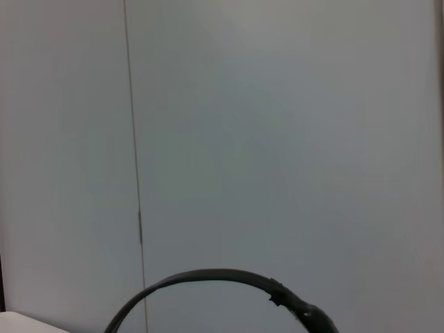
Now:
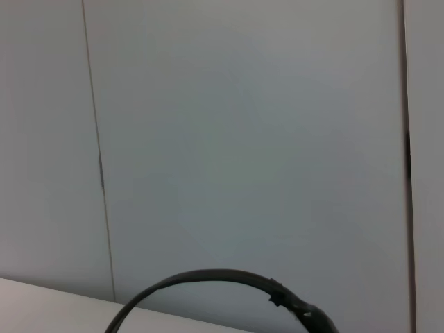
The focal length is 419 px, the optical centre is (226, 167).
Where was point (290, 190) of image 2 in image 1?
[327, 265]
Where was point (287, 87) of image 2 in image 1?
[324, 159]
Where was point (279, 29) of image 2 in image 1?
[316, 102]
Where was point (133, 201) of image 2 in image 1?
[169, 260]
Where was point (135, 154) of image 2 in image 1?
[173, 213]
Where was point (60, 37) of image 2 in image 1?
[107, 98]
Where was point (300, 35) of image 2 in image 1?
[338, 108]
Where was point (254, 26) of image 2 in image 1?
[291, 97]
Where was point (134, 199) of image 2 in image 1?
[170, 258]
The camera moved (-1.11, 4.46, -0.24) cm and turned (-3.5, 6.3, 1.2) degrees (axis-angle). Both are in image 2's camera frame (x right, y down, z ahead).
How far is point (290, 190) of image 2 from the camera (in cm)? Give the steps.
In image 1: (327, 265)
Lens distortion: small
Corrected for the turn = (327, 265) rotated by (3.5, -6.3, -1.2) degrees = (280, 235)
Disparity in y = 235 - 190 = 45 px
Pixels from centre = 235 - 167 = 68 px
Depth = (focal length × move down - pixels from centre × move ahead) / disparity = (419 × 4.46 - 68 × (-0.24)) / 45 = (1868.74 - (-16.32)) / 45 = 1885.06 / 45 = 41.9 cm
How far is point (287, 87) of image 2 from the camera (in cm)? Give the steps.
In image 1: (324, 159)
Lens distortion: small
Corrected for the turn = (324, 159) rotated by (3.5, -6.3, -1.2) degrees = (276, 132)
Disparity in y = 132 - 87 = 45 px
Pixels from centre = 132 - 167 = -35 px
Depth = (focal length × move down - pixels from centre × move ahead) / disparity = (419 × 4.46 - (-35) × (-0.24)) / 45 = (1868.74 - 8.4) / 45 = 1860.34 / 45 = 41.3 cm
